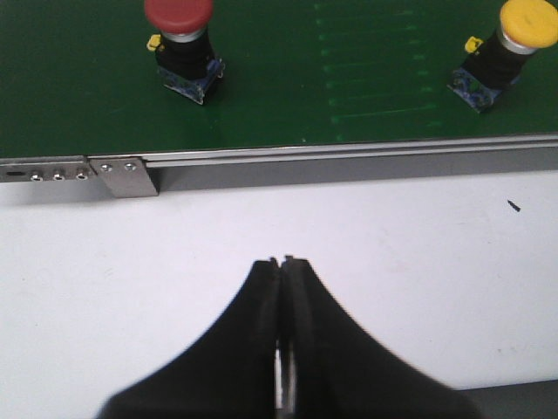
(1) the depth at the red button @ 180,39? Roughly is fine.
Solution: roughly 0.26 m
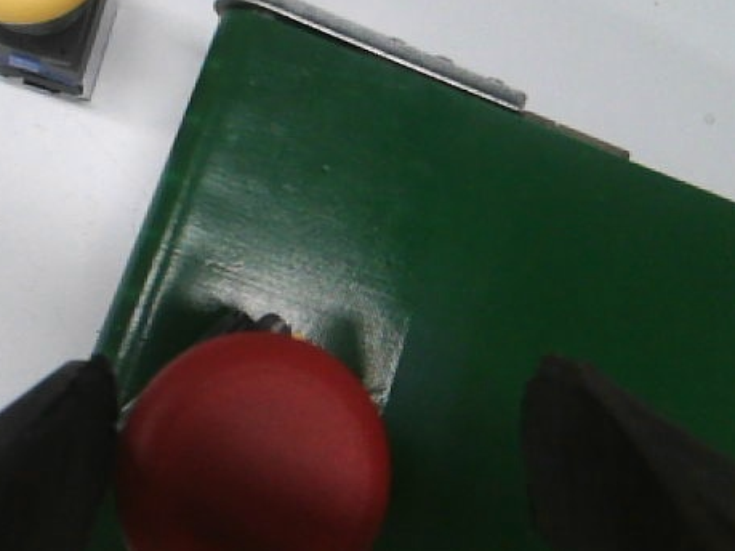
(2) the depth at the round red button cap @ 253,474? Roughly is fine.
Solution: roughly 0.12 m
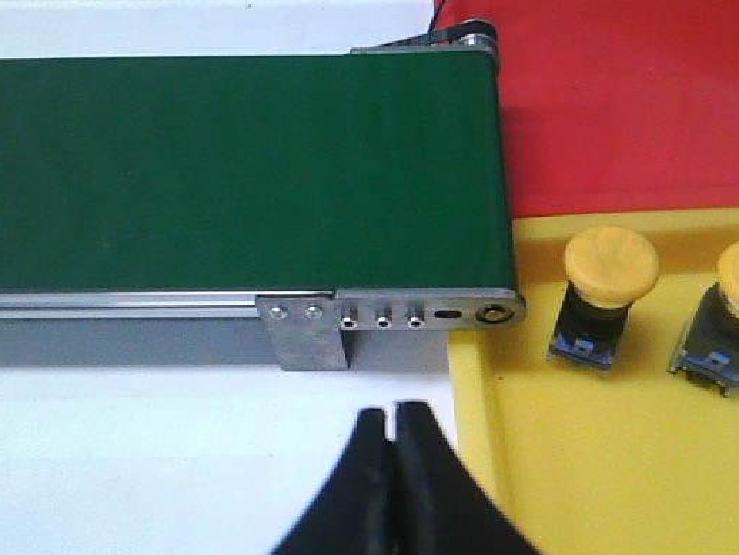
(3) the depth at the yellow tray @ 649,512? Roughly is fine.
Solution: roughly 0.30 m
